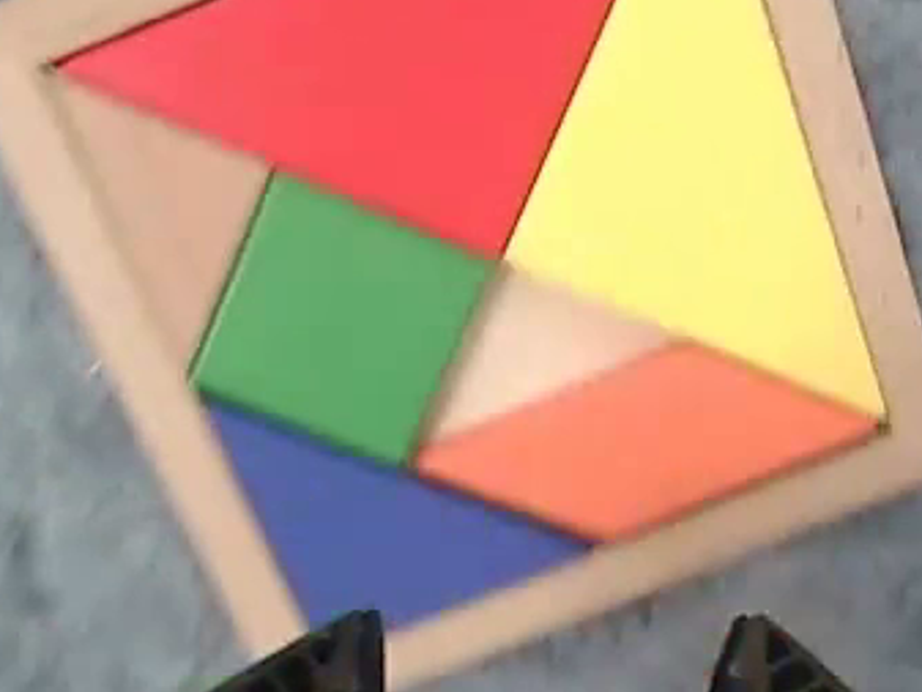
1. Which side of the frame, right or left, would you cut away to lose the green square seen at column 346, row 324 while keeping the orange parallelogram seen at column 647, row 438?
left
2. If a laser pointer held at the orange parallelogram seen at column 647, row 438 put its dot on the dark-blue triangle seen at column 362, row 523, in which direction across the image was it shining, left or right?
left
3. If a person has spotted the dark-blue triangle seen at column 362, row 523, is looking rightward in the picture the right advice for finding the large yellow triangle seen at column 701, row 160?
yes
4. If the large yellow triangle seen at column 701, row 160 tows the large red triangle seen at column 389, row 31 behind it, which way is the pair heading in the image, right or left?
right
